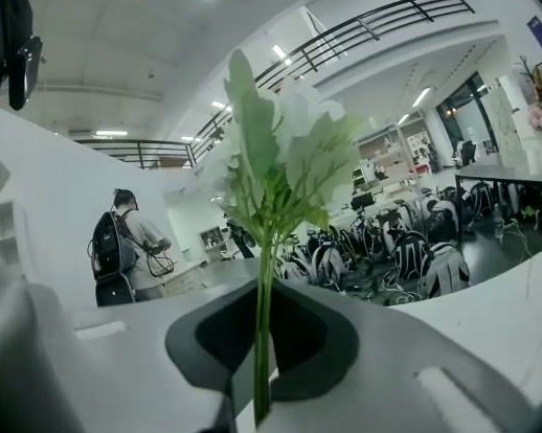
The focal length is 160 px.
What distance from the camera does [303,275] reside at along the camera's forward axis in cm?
163.2

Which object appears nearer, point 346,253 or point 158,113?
point 346,253

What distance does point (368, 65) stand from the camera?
4.848 ft

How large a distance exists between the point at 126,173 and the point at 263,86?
2.98m

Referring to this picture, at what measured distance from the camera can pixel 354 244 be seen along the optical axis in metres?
1.77

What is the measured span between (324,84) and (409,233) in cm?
237.3

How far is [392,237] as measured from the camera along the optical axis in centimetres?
139.2

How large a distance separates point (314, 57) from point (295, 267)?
11.096ft

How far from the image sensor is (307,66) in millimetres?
2090

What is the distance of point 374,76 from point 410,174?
5.186ft

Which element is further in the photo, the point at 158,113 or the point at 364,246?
the point at 158,113

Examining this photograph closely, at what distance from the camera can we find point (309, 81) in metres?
1.92

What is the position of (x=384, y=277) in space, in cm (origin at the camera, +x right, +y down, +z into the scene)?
(110.4, 62.3, 132.3)

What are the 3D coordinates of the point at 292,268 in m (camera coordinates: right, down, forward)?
(0.228, 0.557, 1.659)

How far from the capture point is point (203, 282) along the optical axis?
5.324 feet

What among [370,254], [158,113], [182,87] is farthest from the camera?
[158,113]

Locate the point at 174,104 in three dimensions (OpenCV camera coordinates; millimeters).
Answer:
(-2971, -3347, 3637)

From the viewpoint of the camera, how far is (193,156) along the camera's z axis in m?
4.12

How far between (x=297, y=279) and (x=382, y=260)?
3.146ft

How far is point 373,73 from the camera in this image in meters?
1.51

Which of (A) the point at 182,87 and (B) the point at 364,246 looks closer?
(B) the point at 364,246

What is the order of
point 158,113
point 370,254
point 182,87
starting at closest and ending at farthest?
point 370,254, point 182,87, point 158,113

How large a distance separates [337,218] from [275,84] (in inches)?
114.50
